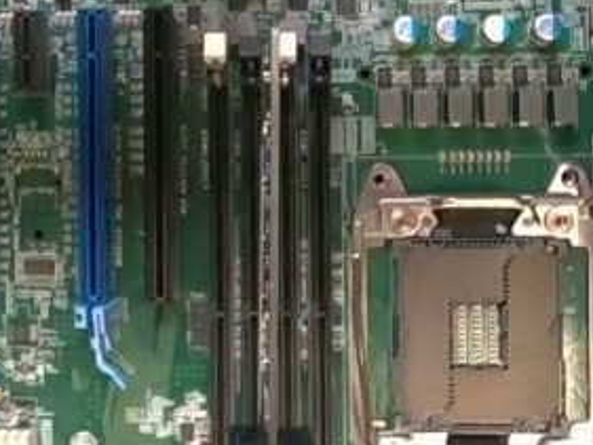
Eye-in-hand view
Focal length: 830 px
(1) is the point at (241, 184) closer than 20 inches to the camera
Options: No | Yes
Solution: Yes
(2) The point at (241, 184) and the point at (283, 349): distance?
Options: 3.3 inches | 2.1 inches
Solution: 2.1 inches
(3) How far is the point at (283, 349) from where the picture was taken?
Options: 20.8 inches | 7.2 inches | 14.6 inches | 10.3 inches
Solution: 10.3 inches
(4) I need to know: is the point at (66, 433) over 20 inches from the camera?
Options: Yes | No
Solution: No
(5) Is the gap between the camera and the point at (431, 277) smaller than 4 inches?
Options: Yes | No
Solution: No
